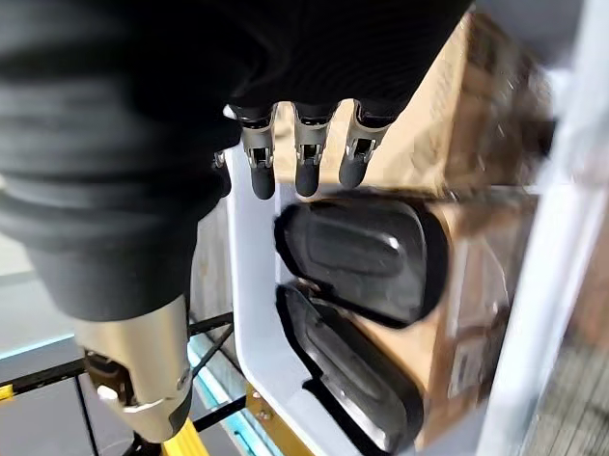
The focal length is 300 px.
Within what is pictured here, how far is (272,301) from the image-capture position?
501 millimetres

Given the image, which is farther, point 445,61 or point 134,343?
point 445,61

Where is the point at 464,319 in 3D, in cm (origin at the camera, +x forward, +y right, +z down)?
(32.9, 17.1, 9.8)

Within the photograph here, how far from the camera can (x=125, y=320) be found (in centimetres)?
6.1

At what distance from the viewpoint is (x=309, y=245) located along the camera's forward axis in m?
0.408

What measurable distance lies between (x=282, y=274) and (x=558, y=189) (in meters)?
0.365

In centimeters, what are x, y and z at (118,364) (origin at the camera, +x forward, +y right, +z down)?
(6.6, -4.2, 3.1)

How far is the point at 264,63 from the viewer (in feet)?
0.195

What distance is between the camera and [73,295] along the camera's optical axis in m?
0.057

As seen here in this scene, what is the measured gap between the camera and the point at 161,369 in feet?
0.233

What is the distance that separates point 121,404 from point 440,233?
280mm

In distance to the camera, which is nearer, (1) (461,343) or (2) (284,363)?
(1) (461,343)

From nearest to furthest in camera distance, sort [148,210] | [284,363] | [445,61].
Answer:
[148,210] → [445,61] → [284,363]

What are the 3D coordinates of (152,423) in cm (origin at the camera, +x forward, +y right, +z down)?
(7.7, -4.0, 5.2)

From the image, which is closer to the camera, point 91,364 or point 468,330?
point 91,364

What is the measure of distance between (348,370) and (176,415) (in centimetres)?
33.1

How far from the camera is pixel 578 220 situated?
0.621ft

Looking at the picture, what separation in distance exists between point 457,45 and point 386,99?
211 mm

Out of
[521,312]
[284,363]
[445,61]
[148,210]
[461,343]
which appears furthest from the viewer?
[284,363]

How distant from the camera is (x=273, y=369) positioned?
49.4 centimetres

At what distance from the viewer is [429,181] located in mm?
282

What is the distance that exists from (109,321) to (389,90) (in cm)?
8.9

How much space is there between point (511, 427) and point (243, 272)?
356 mm
